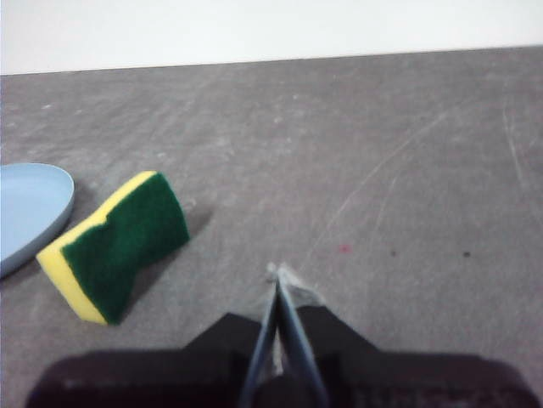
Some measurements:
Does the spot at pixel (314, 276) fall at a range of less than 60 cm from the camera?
Yep
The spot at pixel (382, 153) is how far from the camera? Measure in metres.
0.419 m
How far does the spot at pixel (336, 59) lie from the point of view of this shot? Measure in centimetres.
70.6 cm
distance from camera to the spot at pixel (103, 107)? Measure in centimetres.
61.6 cm
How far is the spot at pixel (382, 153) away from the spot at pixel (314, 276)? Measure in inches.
7.6 in
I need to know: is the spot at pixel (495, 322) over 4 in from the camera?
Yep
